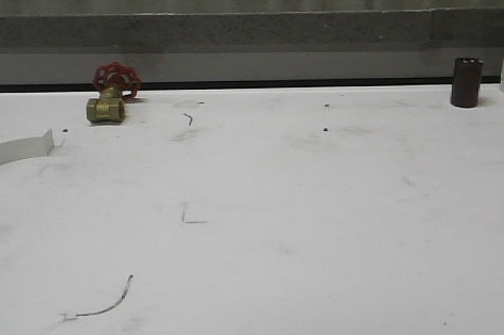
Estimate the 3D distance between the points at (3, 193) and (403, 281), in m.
0.334
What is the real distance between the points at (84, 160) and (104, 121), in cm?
7.1
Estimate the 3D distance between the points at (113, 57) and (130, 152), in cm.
19.0
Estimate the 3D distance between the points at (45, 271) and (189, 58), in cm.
35.2
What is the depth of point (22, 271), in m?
0.353
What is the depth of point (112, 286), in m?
0.341
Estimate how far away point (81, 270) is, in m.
0.356
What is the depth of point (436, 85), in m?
0.659
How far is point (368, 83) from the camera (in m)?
0.665
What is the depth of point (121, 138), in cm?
53.9
